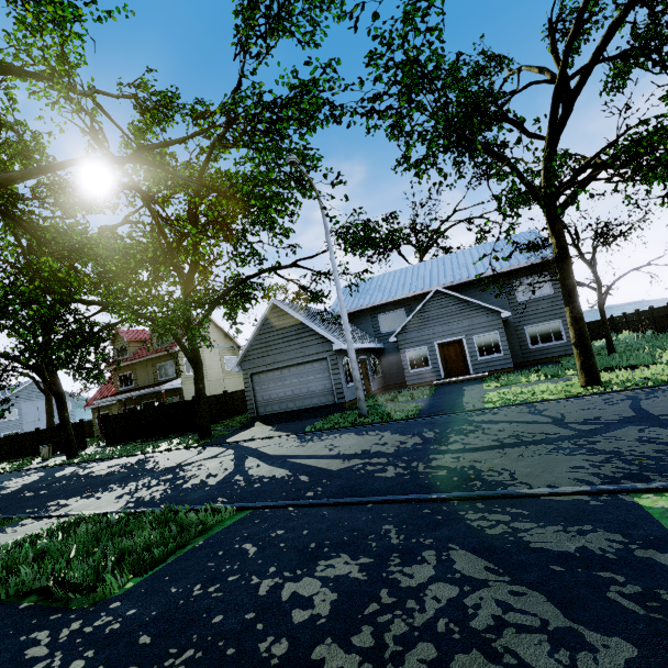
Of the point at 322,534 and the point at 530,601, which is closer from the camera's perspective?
the point at 530,601

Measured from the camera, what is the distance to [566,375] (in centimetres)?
1427

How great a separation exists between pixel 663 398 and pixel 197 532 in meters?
10.3

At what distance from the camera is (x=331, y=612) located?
2879 millimetres

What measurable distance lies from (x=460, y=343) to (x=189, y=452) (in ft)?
50.4

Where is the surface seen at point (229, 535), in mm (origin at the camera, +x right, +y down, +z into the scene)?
(-1506, 2899, 5016)

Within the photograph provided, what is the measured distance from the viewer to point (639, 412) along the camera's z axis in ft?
24.1

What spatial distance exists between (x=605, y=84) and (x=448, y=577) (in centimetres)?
1806

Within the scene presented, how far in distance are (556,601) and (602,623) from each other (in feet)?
1.01

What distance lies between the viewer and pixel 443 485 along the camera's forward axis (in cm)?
553

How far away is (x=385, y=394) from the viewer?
18.9m

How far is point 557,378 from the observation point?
1411cm

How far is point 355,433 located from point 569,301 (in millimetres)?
8174

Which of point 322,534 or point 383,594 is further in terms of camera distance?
point 322,534

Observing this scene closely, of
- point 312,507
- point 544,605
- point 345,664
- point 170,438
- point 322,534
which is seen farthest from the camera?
point 170,438

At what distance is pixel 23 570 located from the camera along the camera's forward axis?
4.62 m

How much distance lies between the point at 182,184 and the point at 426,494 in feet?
66.5

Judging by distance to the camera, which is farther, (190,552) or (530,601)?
(190,552)

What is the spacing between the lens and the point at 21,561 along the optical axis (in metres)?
4.93

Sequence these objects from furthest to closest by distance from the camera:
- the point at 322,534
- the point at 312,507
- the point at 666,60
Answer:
the point at 666,60
the point at 312,507
the point at 322,534

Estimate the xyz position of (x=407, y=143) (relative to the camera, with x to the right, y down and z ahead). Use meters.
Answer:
(2.74, -7.14, 13.27)

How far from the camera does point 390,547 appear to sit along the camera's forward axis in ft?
12.4

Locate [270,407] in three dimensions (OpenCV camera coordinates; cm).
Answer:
(-355, 413, 1970)
